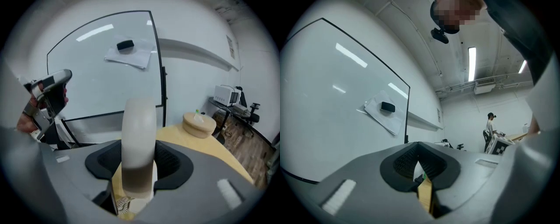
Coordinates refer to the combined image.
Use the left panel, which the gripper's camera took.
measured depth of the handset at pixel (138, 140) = 8.1 cm
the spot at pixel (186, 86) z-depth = 81.5 cm
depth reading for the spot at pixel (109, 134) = 89.1 cm
